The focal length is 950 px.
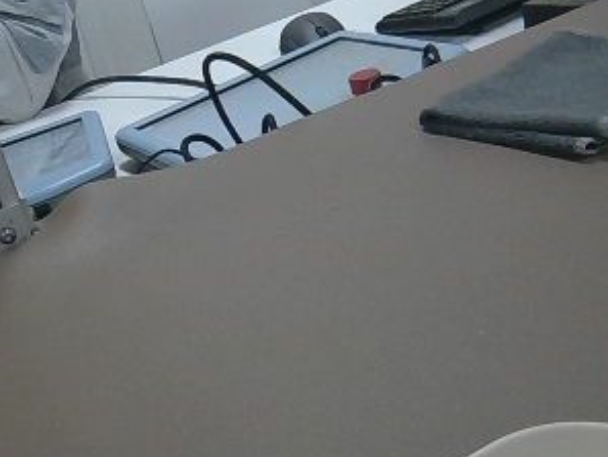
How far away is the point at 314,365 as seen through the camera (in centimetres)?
37.1

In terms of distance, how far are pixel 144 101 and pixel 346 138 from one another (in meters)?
0.596

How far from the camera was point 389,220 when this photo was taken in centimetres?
47.1

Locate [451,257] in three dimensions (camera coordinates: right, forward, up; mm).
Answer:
(63, 427, -13)

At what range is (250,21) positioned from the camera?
79.00 inches

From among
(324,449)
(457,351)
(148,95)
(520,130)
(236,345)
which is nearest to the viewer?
(324,449)

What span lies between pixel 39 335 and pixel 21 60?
84.2 cm

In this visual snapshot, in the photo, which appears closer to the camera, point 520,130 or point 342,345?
point 342,345

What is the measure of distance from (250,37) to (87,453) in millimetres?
1032

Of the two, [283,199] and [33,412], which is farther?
[283,199]

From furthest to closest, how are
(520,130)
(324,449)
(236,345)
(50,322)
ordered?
(520,130) > (50,322) > (236,345) > (324,449)

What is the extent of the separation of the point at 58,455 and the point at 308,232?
181 mm

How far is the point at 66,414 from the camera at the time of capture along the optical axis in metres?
0.374

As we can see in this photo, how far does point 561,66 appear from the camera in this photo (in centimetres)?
57.8

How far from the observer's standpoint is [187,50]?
196.4cm

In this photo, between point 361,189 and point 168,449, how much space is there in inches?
8.41

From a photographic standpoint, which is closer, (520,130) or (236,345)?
(236,345)

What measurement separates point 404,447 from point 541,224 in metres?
0.157

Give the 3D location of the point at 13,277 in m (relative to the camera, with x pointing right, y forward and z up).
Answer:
(-0.158, 0.505, -0.026)

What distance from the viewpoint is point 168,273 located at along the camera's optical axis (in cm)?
47.1

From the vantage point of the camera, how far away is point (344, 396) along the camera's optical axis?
0.348 metres

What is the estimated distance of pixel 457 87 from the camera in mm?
622

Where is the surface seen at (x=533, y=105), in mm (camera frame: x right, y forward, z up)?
(120, 533, 65)
